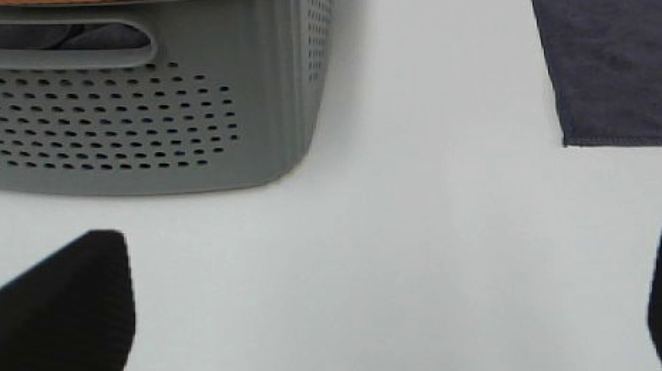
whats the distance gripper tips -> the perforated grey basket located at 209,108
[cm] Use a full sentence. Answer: From the fingertips, the distance to the perforated grey basket located at 209,108 comes to 25.7 cm.
